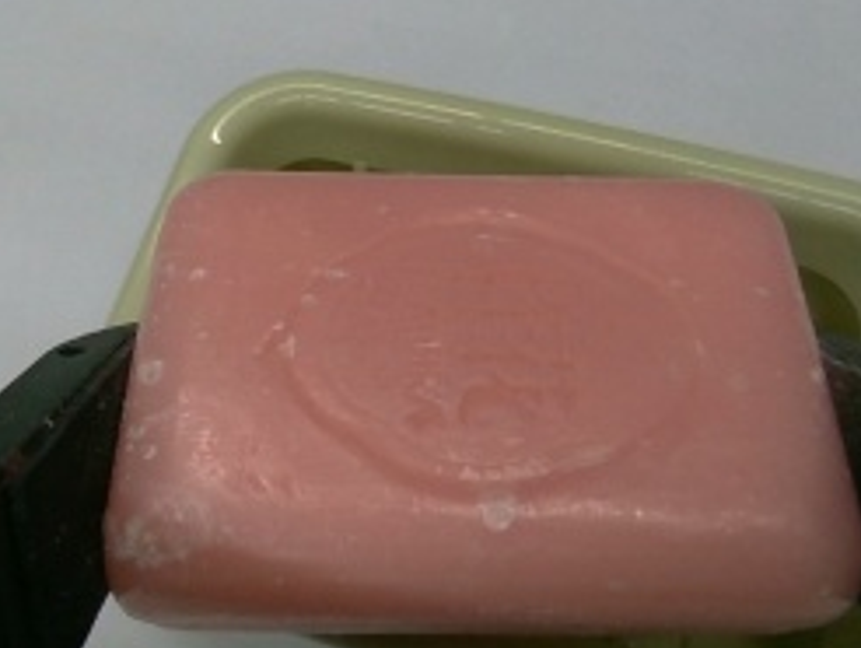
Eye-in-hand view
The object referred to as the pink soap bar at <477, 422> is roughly 7.2 centimeters long.
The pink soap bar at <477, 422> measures 4.9 centimeters across.
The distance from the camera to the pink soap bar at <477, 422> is 7.4 centimeters.
